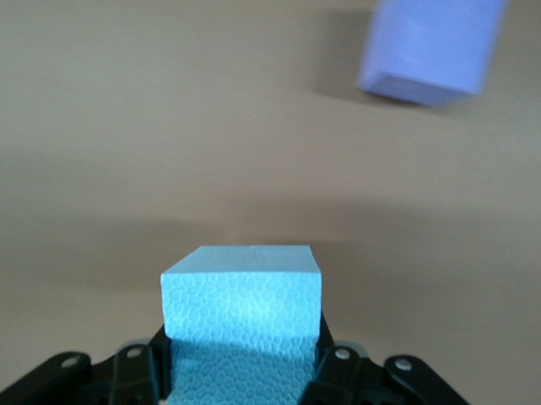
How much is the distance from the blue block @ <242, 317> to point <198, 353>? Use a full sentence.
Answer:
distance from the blue block @ <242, 317> to point <198, 353> is roughly 22 mm
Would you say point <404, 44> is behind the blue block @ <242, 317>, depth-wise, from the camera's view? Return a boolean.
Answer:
True
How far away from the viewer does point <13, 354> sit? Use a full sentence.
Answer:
The distance between the camera and point <13, 354> comes out to 289 mm.
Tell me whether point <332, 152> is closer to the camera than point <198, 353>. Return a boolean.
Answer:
False
